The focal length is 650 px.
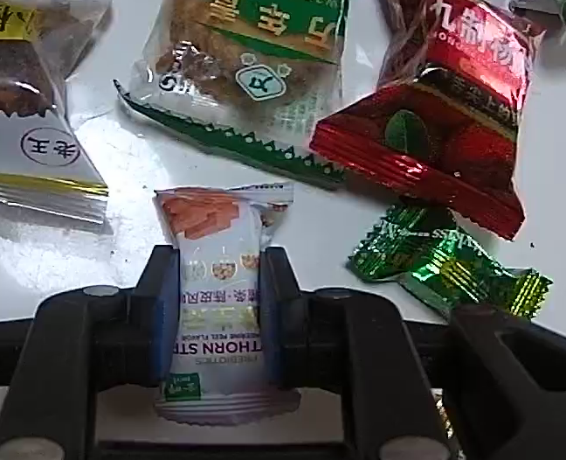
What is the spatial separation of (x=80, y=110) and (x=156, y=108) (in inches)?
0.98

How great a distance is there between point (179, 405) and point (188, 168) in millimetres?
73

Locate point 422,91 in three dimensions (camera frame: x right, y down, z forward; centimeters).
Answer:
(3.6, -3.4, 16.0)

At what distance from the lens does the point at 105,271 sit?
16.9cm

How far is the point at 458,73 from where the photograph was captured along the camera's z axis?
0.159 metres

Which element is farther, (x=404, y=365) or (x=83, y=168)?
(x=83, y=168)

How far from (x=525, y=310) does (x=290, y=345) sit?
0.340ft

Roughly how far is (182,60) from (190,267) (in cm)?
5.9

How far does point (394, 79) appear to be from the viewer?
171 mm

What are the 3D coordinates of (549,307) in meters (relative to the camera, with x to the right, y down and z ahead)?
(0.086, 0.028, 0.199)

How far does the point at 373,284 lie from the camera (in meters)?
0.185

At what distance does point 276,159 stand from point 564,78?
0.115 meters

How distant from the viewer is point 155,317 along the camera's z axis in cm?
11.1

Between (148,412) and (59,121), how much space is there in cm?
7.6

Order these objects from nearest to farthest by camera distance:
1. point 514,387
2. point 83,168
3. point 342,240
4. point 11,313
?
point 514,387 → point 83,168 → point 11,313 → point 342,240

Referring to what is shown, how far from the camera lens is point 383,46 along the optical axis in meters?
0.197

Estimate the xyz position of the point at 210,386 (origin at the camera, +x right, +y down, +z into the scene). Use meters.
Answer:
(-0.014, 0.032, 0.129)

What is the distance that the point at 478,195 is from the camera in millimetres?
177

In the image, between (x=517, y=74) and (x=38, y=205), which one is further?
(x=517, y=74)

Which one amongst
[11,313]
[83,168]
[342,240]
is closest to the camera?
[83,168]

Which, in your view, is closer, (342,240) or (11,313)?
(11,313)

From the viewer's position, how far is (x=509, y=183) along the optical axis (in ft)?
0.559

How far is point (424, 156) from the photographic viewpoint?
172mm
